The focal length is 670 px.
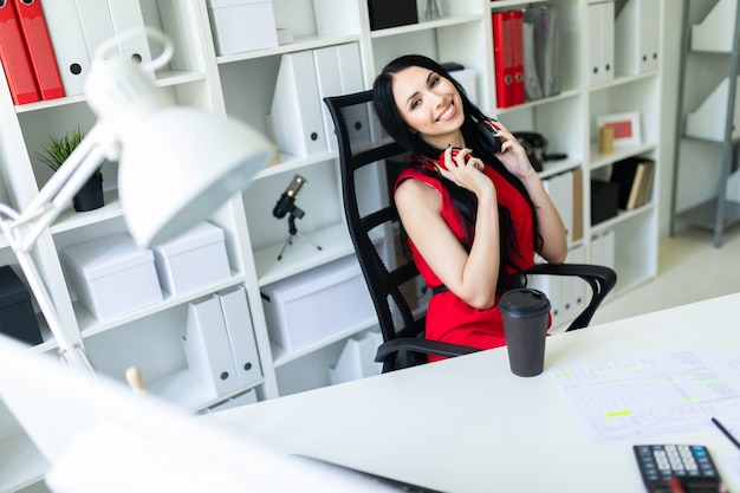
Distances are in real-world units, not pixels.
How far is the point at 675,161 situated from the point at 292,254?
2.58 m

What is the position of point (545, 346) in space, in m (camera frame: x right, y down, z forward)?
(0.34, 0.20, 1.32)

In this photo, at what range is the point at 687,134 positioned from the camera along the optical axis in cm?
384

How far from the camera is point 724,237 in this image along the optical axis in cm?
394

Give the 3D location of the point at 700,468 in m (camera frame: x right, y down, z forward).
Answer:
(0.49, 0.33, 1.00)

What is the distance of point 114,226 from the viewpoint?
224 cm

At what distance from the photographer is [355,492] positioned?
442 millimetres

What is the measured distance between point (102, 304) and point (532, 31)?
6.27 feet

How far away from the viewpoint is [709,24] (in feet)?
11.6

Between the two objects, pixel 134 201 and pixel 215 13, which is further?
pixel 215 13

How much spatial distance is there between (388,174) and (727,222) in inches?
98.7

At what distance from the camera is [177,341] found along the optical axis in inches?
95.5

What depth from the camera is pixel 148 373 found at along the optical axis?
2391 millimetres

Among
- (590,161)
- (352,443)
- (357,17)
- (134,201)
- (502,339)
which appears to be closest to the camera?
(134,201)

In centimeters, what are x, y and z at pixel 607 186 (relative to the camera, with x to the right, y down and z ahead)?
(114, -29, 324)

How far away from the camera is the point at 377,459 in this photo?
1119mm

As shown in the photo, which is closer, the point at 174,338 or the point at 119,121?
the point at 119,121

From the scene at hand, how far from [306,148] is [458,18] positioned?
799mm

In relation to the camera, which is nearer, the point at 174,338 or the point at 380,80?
the point at 380,80

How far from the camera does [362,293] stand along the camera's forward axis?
8.17ft

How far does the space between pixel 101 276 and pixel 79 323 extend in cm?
16

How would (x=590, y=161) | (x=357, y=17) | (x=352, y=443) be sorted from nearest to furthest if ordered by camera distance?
1. (x=352, y=443)
2. (x=357, y=17)
3. (x=590, y=161)

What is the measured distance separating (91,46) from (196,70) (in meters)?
0.32
